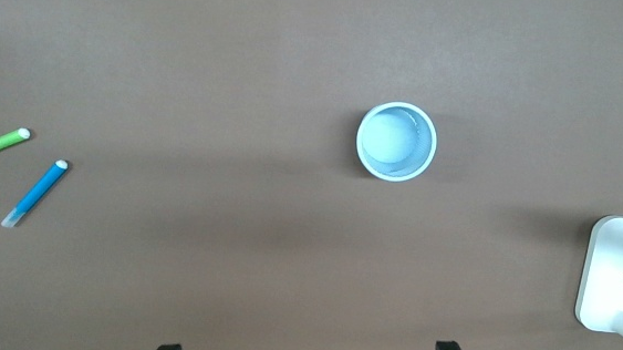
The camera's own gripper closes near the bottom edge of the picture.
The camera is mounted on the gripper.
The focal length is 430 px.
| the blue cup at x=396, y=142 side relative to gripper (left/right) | right |
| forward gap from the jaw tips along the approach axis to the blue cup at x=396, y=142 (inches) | 16.7 |
